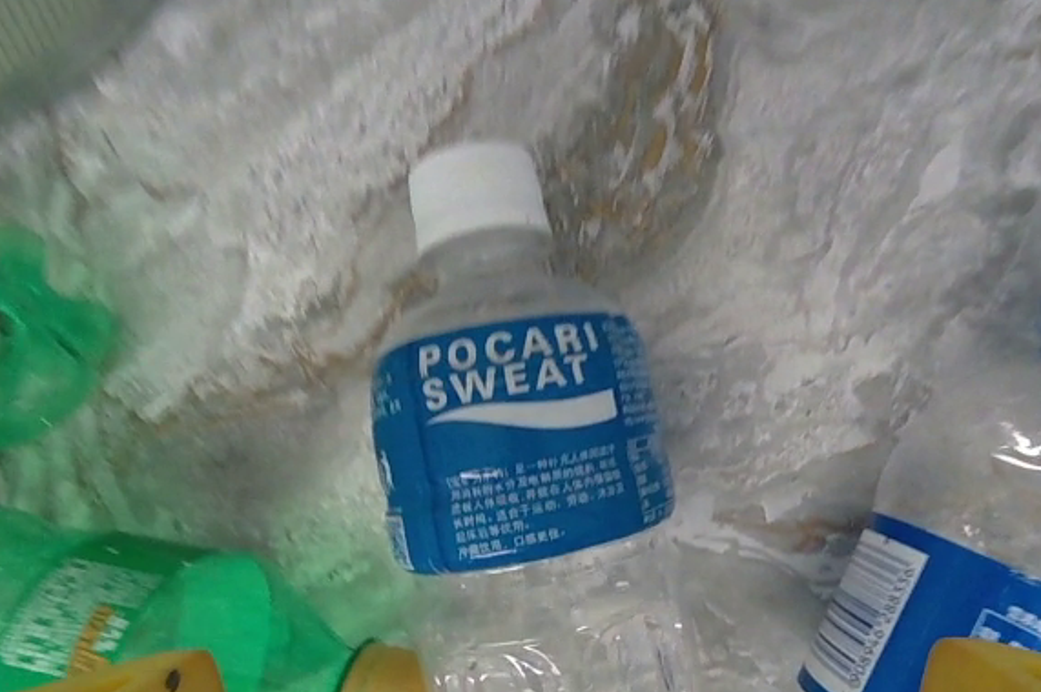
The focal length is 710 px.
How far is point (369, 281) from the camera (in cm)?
20.5
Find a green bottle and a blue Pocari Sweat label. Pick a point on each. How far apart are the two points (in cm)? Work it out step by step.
Green bottle: pixel (75, 601), depth ≈ 16.3 cm
Blue Pocari Sweat label: pixel (516, 428), depth ≈ 13.3 cm
Difference across the image ≈ 11.2 cm
Depth difference = 16.3 − 13.3 = 3.0 cm
Straight-line distance = √(difference across the image² + depth difference²) = √(11.2² + 3.0²) = 11.6 cm
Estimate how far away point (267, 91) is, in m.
0.211
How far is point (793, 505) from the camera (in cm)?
18.5
